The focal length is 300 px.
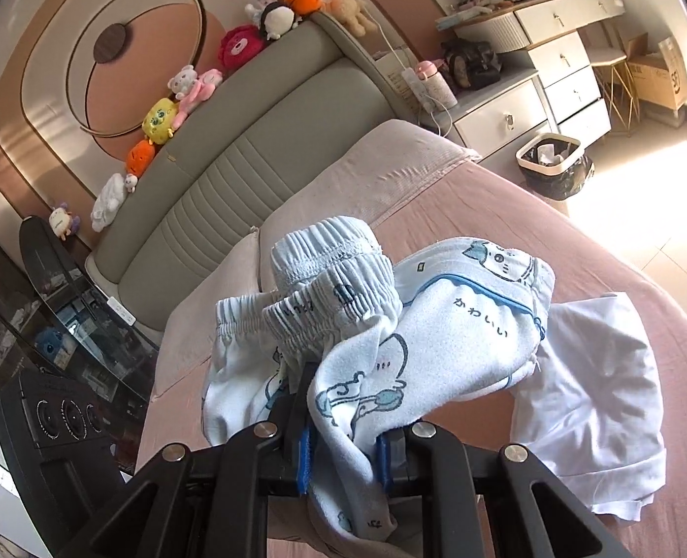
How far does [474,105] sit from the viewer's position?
2.586ft

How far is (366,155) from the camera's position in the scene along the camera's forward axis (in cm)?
86.0

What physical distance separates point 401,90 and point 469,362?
106.5cm

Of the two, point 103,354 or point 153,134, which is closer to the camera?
point 153,134

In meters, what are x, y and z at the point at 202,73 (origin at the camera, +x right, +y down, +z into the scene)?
(-0.546, -0.805, 0.900)

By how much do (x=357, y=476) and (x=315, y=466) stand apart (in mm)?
14

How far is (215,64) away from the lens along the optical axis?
891 mm

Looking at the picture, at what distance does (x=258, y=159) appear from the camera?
966 mm

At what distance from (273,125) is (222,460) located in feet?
3.495

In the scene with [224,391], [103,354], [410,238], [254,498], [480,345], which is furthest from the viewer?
[103,354]

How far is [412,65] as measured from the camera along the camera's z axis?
871mm

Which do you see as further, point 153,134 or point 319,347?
point 153,134

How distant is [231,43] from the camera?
0.798m

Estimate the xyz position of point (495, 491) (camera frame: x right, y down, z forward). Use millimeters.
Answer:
(40, 55, 58)

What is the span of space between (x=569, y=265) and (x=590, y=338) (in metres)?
0.178

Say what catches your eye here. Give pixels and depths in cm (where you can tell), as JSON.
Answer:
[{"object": "grey headboard", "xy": [249, 157], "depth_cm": 96.6}, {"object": "white garment", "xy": [604, 393]}]

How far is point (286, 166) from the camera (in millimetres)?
980

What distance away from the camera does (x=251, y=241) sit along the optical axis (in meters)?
1.044
